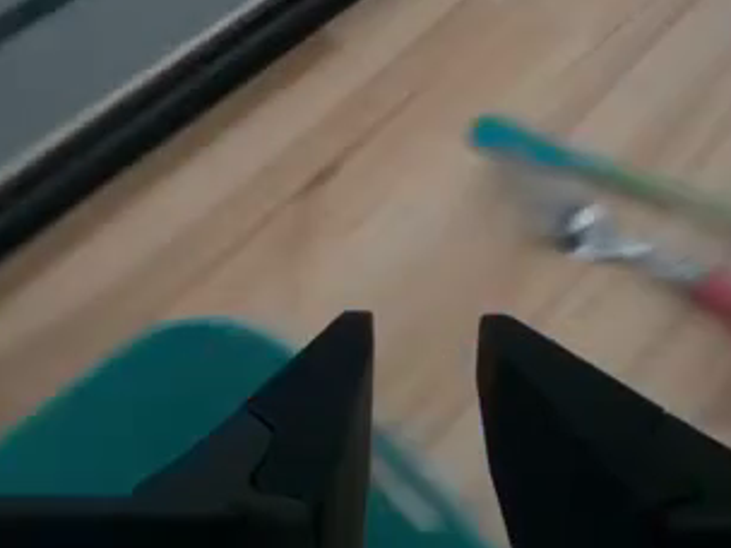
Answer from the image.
Q1. Can you tell how far pixel <688, 90> is from the camera (centimeters)? Tell me briefly.
A1. Estimated at 38.1 cm.

Q2. How far does the camera sit from pixel <717, 330> (centimeters)? Tell me briefly.
A2. Roughly 32.0 cm.

Q3. I want to know how far pixel <174, 243> is from the camera. In centimeters, please. Tell me briefly.
A3. Somewhere near 33.1 cm.

Q4. At what distance from the camera does pixel <126, 356> appear (centimeters)? Tell me briefly.
A4. Its depth is about 22.2 cm.

Q5. quick q: pixel <698, 191> under 78 cm from the cam? Return a boolean.
A5. true

Q6. Any idea how far pixel <183, 241> is from pixel <698, 191> (centimeters)? Tell me briefly.
A6. It's about 23.1 cm.

